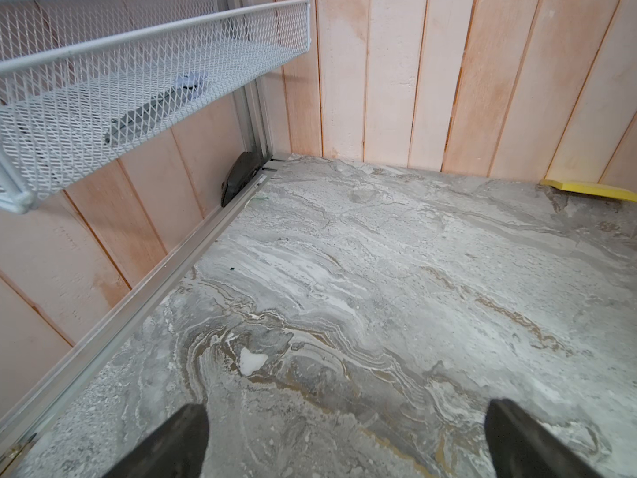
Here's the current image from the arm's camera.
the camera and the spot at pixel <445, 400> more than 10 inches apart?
no
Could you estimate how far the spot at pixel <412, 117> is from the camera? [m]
0.397 metres
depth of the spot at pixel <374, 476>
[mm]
159 millimetres
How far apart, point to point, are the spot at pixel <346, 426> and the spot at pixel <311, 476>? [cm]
3.0 centimetres
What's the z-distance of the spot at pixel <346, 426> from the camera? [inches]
7.0 inches
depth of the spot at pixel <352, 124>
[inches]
17.0 inches
